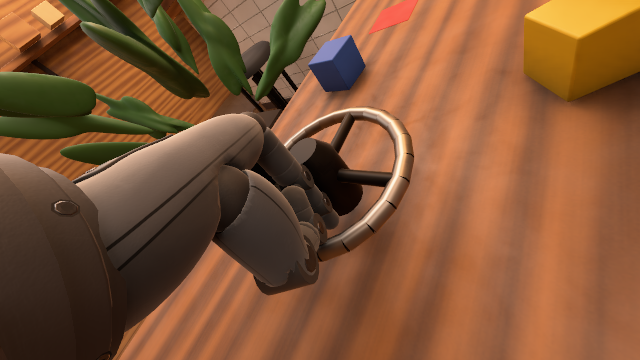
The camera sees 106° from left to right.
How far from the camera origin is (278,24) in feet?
3.513

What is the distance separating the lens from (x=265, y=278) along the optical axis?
0.328 feet

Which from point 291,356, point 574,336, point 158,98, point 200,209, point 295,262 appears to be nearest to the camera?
point 200,209

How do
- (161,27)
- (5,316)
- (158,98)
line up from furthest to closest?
(158,98) > (161,27) > (5,316)

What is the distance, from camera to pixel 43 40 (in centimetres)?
145.9

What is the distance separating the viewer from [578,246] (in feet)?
0.455

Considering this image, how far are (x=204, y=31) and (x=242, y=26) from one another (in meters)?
0.834

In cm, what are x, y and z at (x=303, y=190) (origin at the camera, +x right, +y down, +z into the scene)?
(-1.0, 0.6, 14.4)

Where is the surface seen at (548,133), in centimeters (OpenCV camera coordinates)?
(17.0, -3.5, 18.2)

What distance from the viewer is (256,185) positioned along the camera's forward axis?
88 millimetres

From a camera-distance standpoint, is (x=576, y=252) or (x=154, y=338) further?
(x=154, y=338)

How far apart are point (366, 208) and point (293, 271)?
142 mm

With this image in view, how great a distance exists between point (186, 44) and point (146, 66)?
0.787 m

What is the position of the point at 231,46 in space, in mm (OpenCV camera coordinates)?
(-427, -644, 1177)

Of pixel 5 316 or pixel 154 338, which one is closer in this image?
pixel 5 316

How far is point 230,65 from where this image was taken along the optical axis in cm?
118.5

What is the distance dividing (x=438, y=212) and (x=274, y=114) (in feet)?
4.127

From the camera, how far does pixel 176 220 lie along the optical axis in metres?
0.061

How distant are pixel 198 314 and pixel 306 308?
147 mm

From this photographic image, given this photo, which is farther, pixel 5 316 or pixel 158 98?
pixel 158 98

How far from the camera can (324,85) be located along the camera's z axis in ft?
1.285

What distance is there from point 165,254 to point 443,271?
0.170 metres

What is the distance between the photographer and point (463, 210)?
183 millimetres
